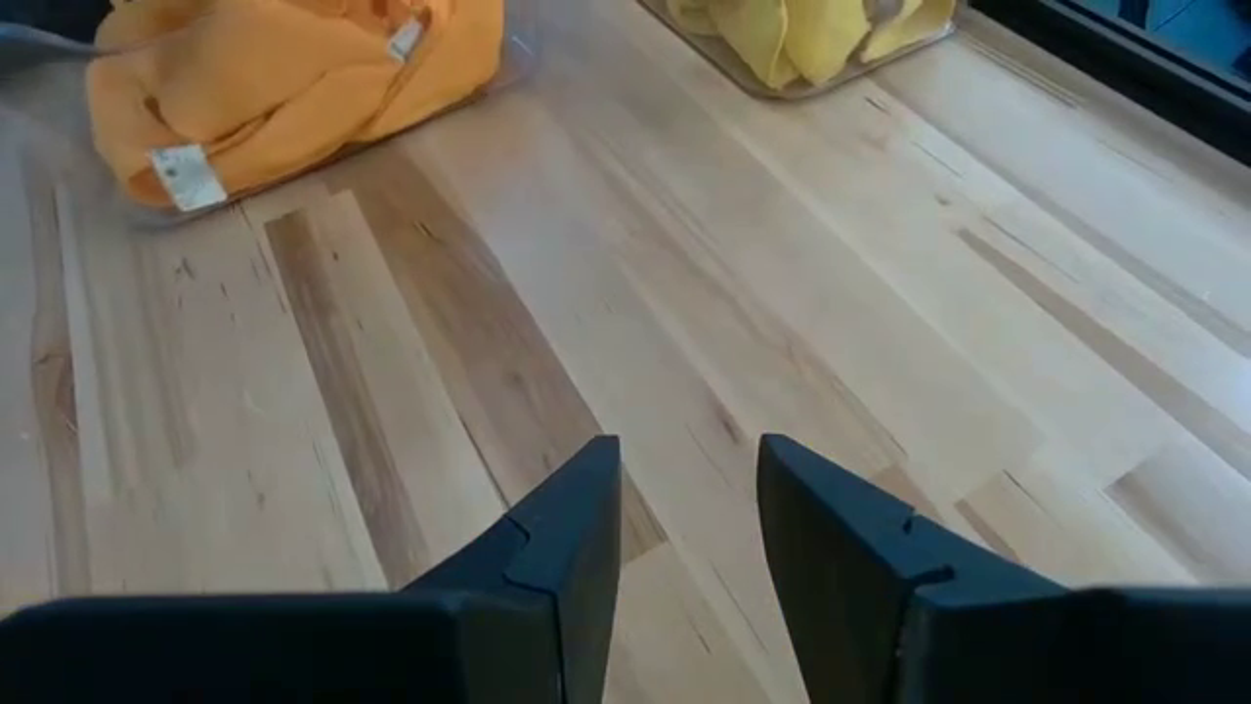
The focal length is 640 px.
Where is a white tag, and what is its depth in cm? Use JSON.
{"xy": [180, 163], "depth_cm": 29.2}
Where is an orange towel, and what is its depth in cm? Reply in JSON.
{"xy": [258, 79], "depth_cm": 28.7}
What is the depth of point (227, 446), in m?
0.241
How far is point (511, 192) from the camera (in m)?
0.309
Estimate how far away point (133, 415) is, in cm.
25.0
